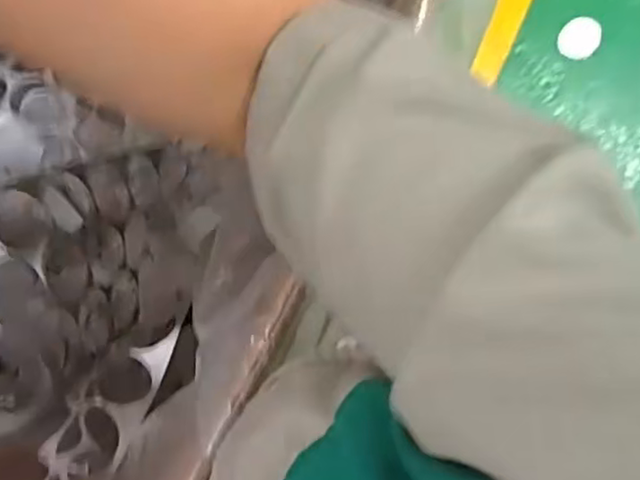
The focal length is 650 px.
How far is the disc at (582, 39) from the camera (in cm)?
96.2
